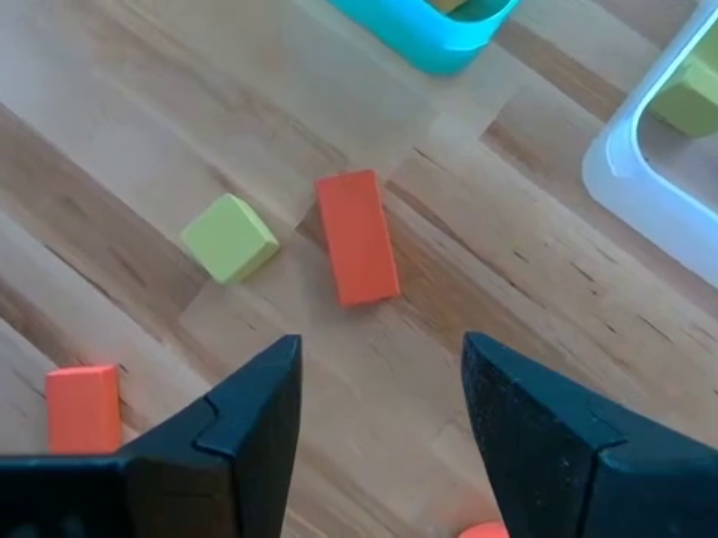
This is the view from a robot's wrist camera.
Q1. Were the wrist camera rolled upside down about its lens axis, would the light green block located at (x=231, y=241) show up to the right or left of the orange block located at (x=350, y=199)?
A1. right

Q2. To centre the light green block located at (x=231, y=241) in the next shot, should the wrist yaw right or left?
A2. left

